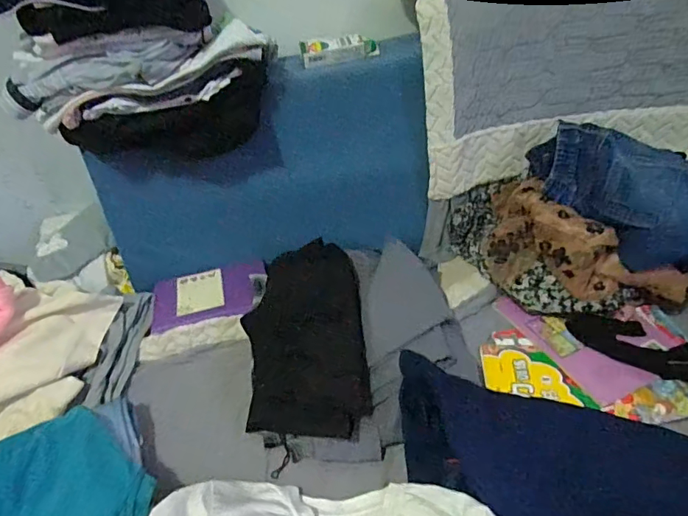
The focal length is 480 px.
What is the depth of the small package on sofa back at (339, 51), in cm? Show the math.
Edge pixels: (300, 55), (377, 44)
Real span ≈ 12.8 cm
Apparent span = sqrt((377 - 300)^2 + (55 - 44)^2) = 78 px
Depth = focal length * real span / apparent span = 480 * 12.8 / 78 = 78.8 cm
